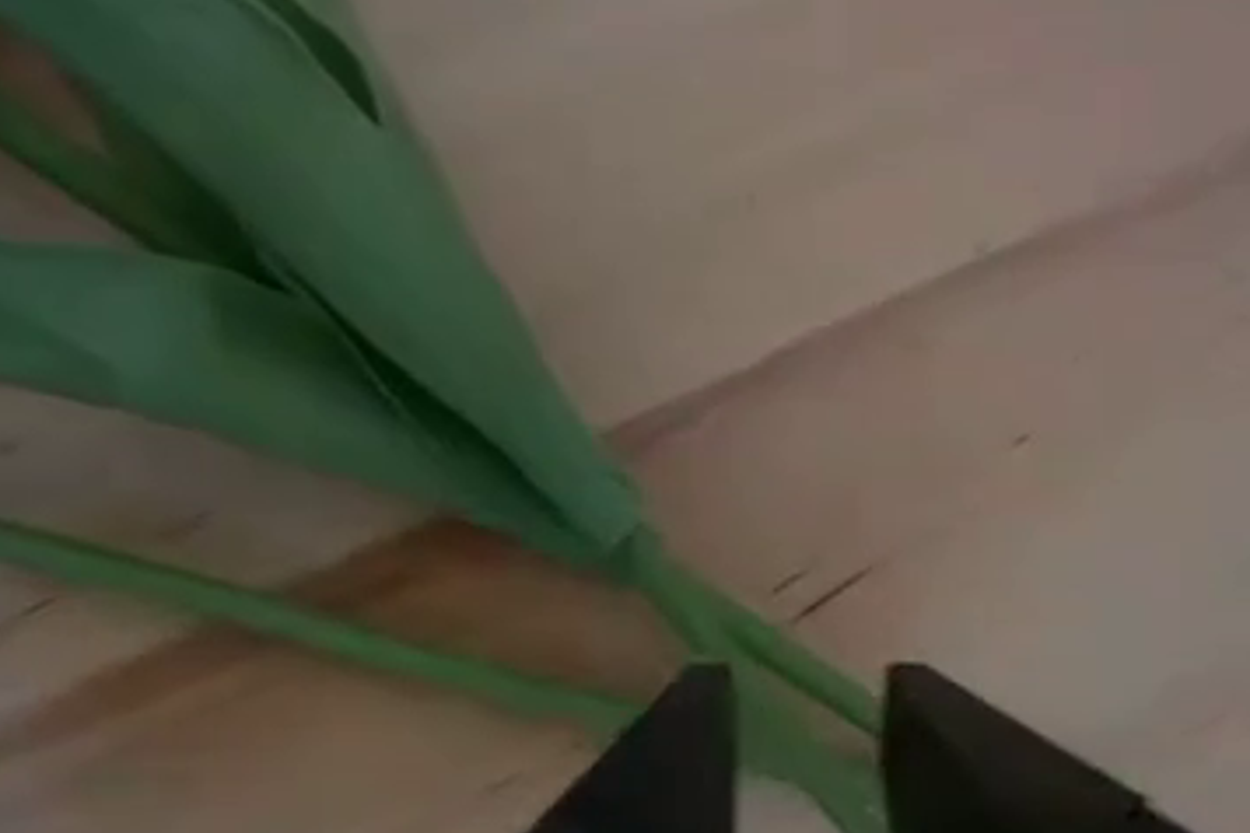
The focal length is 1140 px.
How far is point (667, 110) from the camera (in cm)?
14.0
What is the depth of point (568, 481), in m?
0.129
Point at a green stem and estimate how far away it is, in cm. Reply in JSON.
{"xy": [78, 565], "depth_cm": 13.0}
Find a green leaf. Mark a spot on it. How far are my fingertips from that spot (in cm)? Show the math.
Where the fingertips would meet: at (816, 709), depth ≈ 11.0 cm
Green leaf: at (201, 64), depth ≈ 10.6 cm
Forward = object depth - fingertip depth = 10.6 - 11.0 = -0.4 cm
Right of the fingertips ≈ -5.8 cm
Down from the fingertips ≈ -6.1 cm
Total distance = sqrt(forward^2 + right^2 + down^2) = sqrt((-0.4)^2 + (-5.8)^2 + (-6.1)^2) = 8.4 cm
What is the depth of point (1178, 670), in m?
0.165
